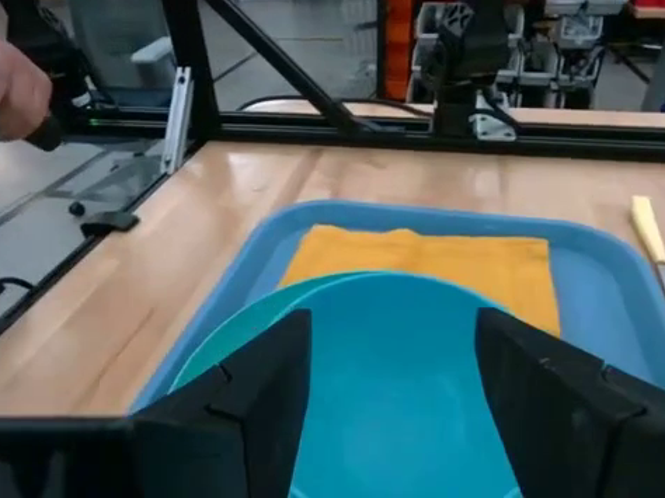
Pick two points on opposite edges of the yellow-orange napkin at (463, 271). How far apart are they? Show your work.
Physical size ≈ 22.4 cm
Endpoints: (302, 242), (553, 288)
Apparent size = √((553 - 302)² + (288 - 242)²) = 255 px
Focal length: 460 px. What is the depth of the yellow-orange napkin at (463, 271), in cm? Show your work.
Depth = focal length · physical size / apparent size = 460 · 22.4 / 255 = 40.4 cm
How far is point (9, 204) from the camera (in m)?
2.207
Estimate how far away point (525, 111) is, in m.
0.727
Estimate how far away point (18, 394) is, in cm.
32.4
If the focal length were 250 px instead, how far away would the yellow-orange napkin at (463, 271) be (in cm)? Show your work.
Depth = focal length · physical size / apparent size = 250 · 22.4 / 255 = 22.0 cm
